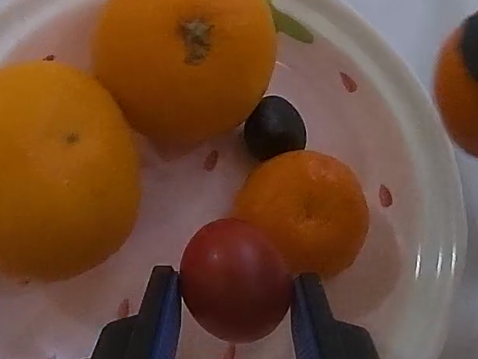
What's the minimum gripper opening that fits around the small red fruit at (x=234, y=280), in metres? 0.027 m
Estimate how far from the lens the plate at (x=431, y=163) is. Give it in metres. 0.172 m
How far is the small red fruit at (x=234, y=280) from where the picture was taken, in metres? 0.112 m
